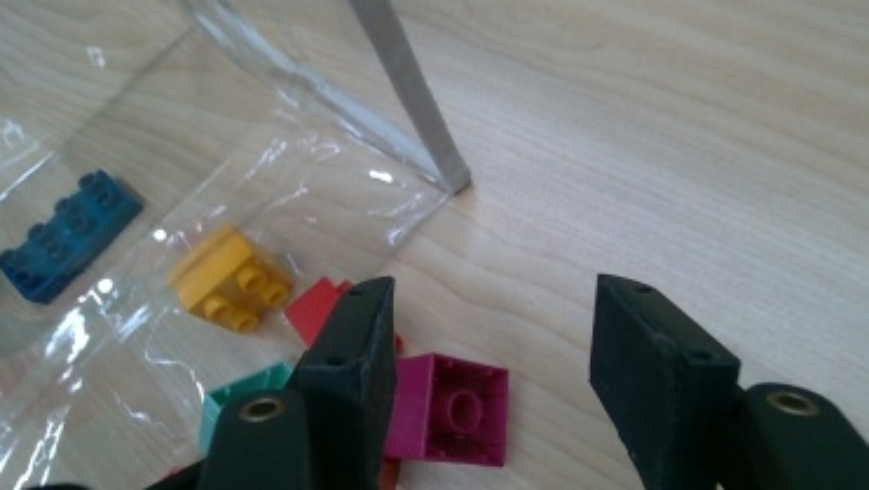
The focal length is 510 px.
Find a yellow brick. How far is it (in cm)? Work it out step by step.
Pixel: (228, 280)
Endpoints: (198, 250), (261, 319)
Size in pixels = sqrt((261 - 198)**2 + (319 - 250)**2) = 93 px
True size ~ 3.6 cm
Distance = focal length * true size / size in pixels = 510 * 3.6 / 93 = 19.7 cm
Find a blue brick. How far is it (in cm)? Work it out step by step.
Pixel: (66, 237)
Endpoints: (16, 288), (120, 183)
Size in pixels = sqrt((120 - 16)**2 + (288 - 183)**2) = 148 px
True size ~ 6.4 cm
Distance = focal length * true size / size in pixels = 510 * 6.4 / 148 = 22.1 cm
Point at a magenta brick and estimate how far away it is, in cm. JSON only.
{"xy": [453, 409], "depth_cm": 16.0}
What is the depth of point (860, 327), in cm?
16.0
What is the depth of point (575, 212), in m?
0.195
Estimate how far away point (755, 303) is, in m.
0.170
